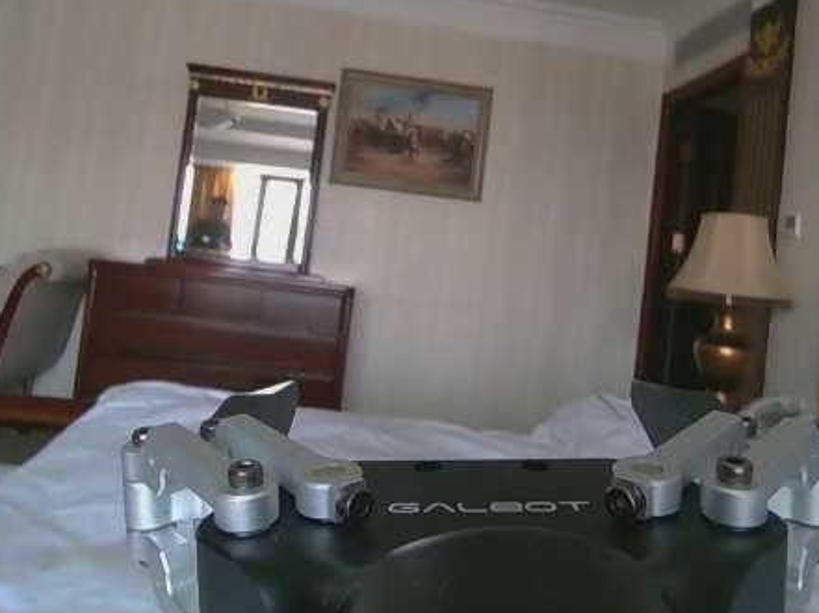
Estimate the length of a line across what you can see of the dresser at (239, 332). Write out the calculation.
Actual size ≈ 111.0 cm
Endpoints: (84, 327), (345, 337)
Size in the image = √((345 - 84)² + (337 - 327)²) = 261 px
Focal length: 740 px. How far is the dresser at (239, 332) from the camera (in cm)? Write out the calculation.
Depth = focal length × actual size / size in the image = 740 × 111.0 / 261 = 314.7 cm
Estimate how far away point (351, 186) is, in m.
3.734
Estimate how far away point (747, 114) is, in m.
3.033
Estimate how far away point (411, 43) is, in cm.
380.3
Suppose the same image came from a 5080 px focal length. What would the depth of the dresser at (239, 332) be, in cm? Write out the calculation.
Depth = focal length × actual size / size in the image = 5080 × 111.0 / 261 = 2160.5 cm
